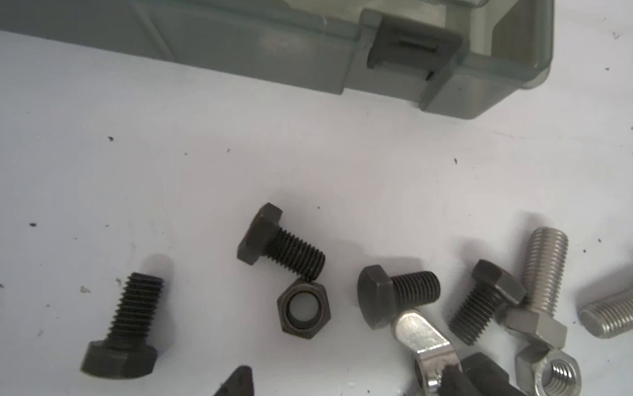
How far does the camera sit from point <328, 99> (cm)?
15.0 centimetres
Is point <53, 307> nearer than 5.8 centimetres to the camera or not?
No
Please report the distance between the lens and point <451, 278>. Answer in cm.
13.9 centimetres
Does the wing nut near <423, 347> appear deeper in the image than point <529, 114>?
No
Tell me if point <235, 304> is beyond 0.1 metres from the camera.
Yes
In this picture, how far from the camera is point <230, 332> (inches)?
5.2 inches
